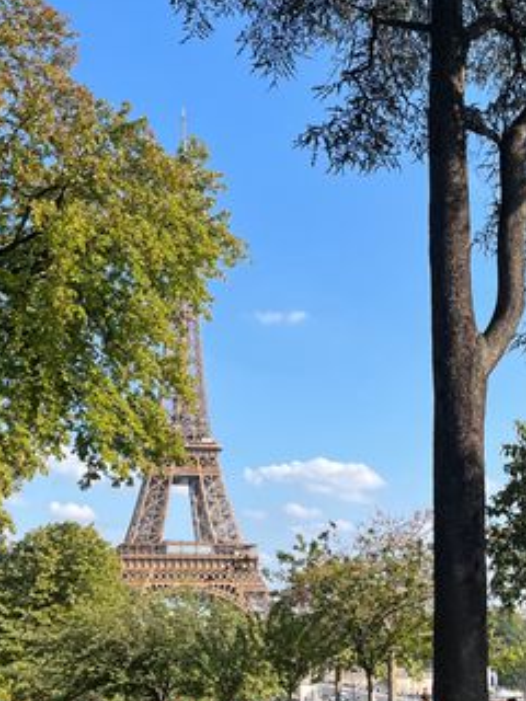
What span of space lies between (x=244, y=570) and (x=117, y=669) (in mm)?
33541

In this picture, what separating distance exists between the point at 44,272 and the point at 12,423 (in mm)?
2569

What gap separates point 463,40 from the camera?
44.3 ft

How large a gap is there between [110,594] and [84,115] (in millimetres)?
38808

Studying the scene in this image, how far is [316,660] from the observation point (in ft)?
80.8

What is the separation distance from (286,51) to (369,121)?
154cm

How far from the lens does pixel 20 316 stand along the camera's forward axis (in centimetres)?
1651

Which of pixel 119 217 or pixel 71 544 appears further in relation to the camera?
pixel 71 544

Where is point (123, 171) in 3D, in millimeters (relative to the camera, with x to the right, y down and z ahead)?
(-2167, -2779, 18032)

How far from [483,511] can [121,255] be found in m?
7.77

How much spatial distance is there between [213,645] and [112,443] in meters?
14.0

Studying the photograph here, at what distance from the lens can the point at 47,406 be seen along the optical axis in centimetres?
1752

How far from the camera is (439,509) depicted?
1213 centimetres

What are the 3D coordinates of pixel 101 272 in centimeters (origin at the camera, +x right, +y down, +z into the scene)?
(-248, -120, 1781)

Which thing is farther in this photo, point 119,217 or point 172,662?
point 172,662

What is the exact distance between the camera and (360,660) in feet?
76.3

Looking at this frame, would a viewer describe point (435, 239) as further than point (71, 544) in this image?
No

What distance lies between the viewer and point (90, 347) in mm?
18069

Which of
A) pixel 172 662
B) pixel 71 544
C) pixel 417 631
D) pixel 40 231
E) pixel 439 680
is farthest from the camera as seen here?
pixel 71 544

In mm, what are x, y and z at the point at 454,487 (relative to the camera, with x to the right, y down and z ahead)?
(1973, 1411, 12101)

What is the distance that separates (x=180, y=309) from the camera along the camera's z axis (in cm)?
2018

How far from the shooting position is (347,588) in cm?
2242

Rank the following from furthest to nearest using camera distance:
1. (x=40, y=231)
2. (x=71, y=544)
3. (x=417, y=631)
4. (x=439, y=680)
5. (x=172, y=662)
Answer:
(x=71, y=544)
(x=172, y=662)
(x=417, y=631)
(x=40, y=231)
(x=439, y=680)
